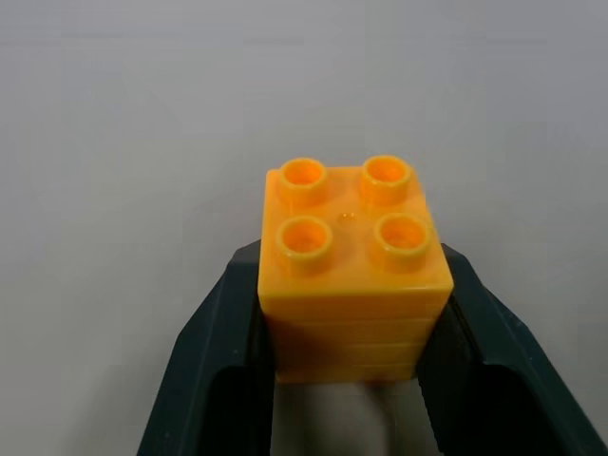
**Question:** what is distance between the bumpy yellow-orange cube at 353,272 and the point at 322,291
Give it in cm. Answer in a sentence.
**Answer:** The distance separating the bumpy yellow-orange cube at 353,272 and the point at 322,291 is roughly 0.6 cm.

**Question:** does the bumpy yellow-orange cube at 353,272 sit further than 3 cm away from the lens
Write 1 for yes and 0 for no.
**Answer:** 1

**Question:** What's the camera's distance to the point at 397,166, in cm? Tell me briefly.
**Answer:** The point at 397,166 sits 7.6 cm from the camera.

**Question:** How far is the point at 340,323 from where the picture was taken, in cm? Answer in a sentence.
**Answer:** Seen from the camera, the point at 340,323 lies at a depth of 6.7 cm.

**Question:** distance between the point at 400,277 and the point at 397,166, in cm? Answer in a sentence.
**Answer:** Measured in 3D, the distance from the point at 400,277 to the point at 397,166 is 2.5 cm.

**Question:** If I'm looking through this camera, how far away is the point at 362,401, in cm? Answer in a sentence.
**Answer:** Seen from the camera, the point at 362,401 lies at a depth of 8.0 cm.

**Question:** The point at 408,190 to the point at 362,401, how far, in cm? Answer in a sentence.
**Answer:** The Euclidean distance from the point at 408,190 to the point at 362,401 measures 4.6 cm.

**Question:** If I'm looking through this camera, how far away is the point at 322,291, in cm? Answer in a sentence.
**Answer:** The distance from the camera to the point at 322,291 comes out to 6.1 cm.

